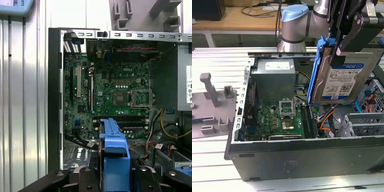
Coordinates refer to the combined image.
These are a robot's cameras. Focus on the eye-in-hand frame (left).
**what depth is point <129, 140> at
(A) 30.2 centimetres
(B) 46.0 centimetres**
B

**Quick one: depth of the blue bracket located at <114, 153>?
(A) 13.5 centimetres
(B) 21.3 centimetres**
A

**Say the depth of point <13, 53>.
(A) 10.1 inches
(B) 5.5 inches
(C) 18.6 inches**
C

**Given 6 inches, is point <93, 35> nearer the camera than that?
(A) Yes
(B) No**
B

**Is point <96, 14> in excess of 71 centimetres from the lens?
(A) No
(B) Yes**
A

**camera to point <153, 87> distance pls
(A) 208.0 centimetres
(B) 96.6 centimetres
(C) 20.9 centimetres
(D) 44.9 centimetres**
D

